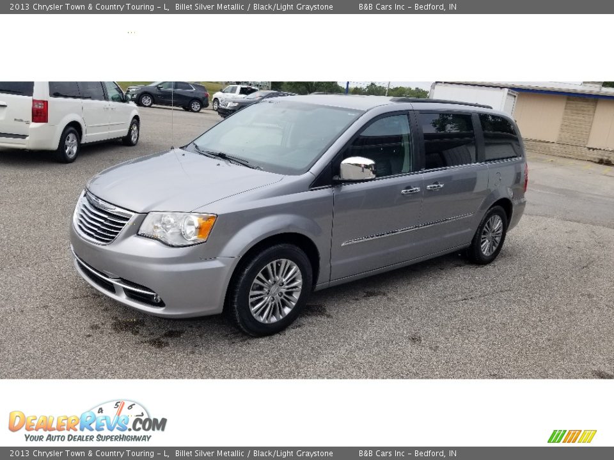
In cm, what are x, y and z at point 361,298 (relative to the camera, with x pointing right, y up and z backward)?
(51, -63, -505)

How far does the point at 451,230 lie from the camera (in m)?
5.60

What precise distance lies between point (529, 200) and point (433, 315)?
23.9 feet

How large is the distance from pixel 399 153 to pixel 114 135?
26.9 ft

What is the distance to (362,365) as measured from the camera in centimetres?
387

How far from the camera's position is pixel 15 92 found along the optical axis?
8641 mm

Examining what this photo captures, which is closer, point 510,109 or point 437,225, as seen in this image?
point 437,225

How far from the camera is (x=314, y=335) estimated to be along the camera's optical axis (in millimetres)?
4238

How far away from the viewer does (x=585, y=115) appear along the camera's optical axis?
78.2 ft

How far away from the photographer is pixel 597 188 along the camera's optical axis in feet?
48.7

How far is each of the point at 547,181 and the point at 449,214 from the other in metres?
10.9

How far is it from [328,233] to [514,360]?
1.73m

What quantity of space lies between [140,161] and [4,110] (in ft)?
17.8

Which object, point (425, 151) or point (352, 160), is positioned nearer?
point (352, 160)

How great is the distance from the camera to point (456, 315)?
4.89 m

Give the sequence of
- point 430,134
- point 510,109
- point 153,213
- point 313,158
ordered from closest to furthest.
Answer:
point 153,213 → point 313,158 → point 430,134 → point 510,109

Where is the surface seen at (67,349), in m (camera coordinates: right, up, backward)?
(-1.62, -0.81, -3.70)

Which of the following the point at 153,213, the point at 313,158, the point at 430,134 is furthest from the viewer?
the point at 430,134

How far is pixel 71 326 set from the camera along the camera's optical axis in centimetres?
399

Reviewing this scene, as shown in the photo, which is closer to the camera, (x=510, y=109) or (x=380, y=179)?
(x=380, y=179)

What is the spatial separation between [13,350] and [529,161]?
65.5ft

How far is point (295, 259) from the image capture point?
409 cm

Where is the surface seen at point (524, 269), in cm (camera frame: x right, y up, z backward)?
(253, -47, -638)
